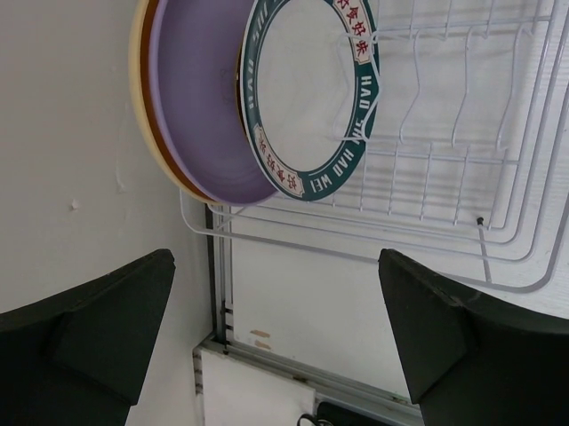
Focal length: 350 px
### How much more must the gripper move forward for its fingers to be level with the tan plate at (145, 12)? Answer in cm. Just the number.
14.4

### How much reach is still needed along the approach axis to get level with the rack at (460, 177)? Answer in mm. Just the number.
159

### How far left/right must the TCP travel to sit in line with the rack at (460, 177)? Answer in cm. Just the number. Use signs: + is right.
17.5

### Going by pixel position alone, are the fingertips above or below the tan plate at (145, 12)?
below

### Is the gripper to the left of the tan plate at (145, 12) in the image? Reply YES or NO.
NO

